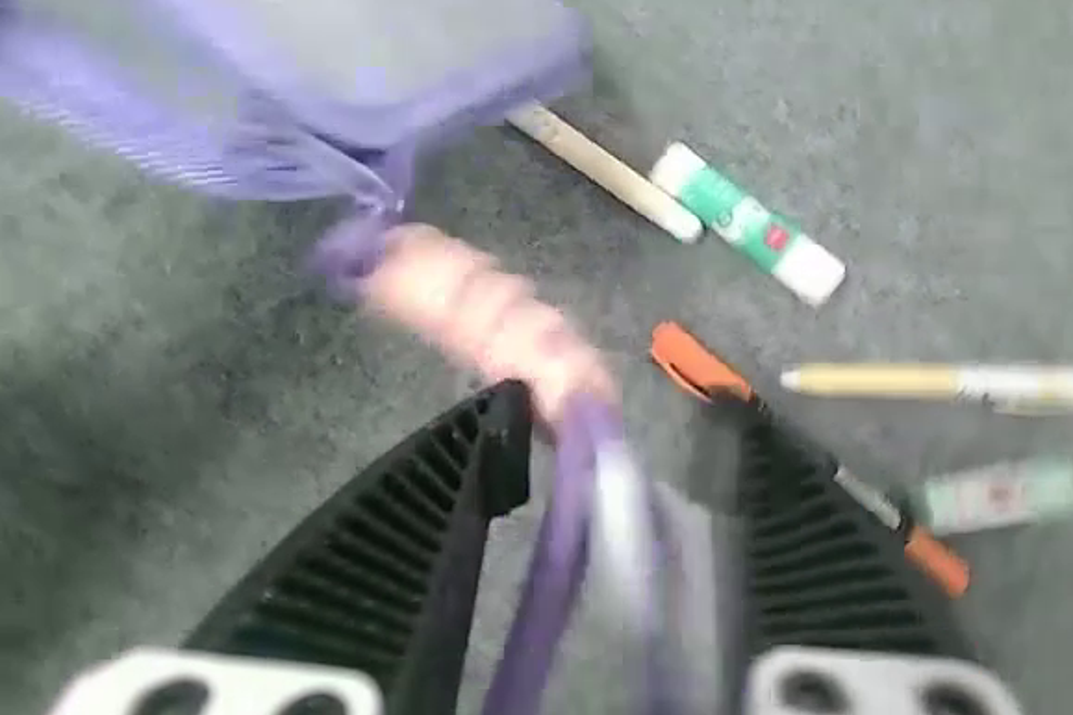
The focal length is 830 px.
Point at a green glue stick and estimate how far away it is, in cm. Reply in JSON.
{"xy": [747, 223], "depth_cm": 32.8}
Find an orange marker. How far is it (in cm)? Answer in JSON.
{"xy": [701, 365], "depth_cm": 30.0}
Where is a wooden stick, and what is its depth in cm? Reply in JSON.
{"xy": [601, 171], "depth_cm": 32.8}
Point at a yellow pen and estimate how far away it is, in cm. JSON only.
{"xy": [953, 380], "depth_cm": 31.4}
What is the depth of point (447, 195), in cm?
31.9
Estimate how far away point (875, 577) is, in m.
0.09
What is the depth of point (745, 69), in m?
0.36
